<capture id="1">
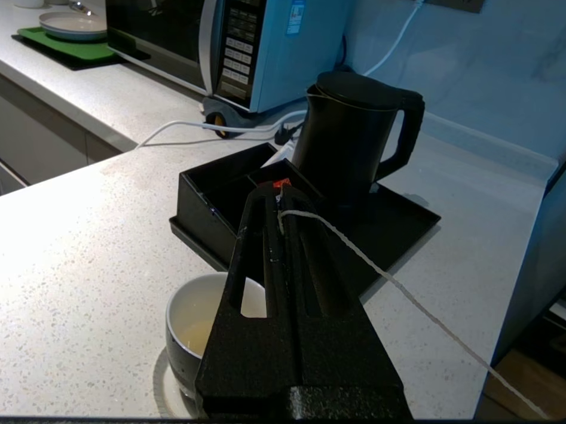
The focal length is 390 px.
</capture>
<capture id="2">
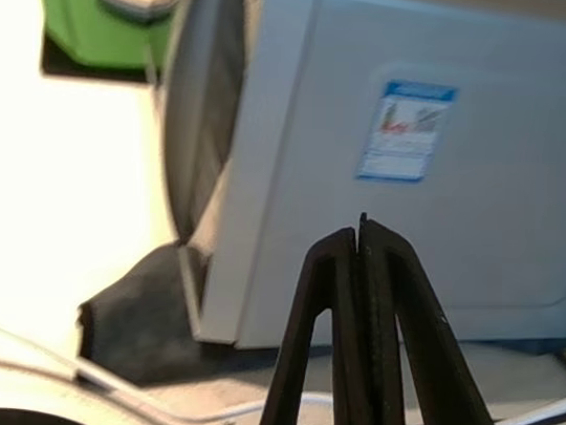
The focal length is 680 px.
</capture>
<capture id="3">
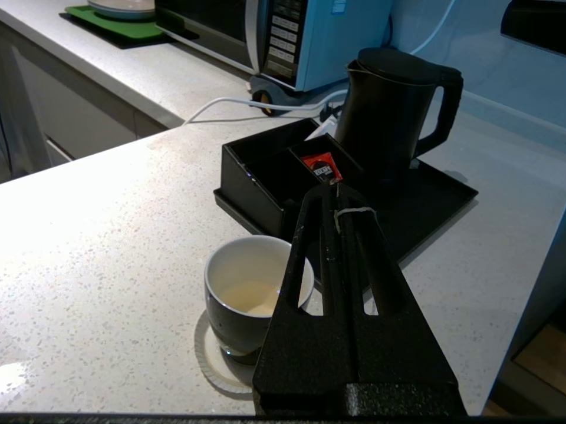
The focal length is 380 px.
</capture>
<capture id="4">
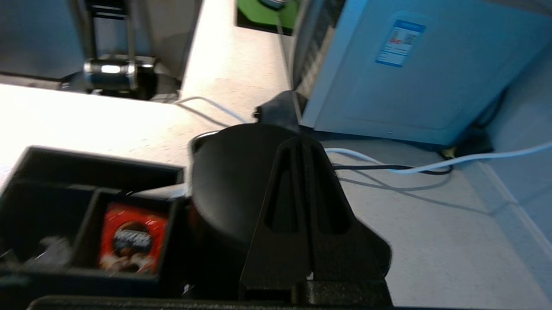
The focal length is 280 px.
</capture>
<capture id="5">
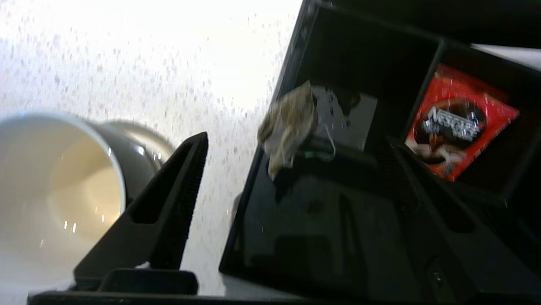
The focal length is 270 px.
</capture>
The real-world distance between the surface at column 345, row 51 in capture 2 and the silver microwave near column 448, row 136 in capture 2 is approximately 92 millimetres.
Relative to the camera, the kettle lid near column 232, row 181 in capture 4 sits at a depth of 188 millimetres.
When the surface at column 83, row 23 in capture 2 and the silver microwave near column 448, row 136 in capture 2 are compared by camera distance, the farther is the surface at column 83, row 23 in capture 2.
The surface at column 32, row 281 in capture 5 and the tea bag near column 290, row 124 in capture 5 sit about 154 millimetres from each other.
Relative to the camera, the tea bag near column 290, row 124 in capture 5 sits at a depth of 144 millimetres.
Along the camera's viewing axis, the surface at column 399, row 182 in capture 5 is 101 millimetres out.
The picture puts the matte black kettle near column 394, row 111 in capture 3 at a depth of 500 millimetres.
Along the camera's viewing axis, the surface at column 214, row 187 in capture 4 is 187 millimetres out.
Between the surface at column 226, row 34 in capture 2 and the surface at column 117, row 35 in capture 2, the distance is 493 millimetres.
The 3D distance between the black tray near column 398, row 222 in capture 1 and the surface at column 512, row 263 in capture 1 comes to 173 millimetres.
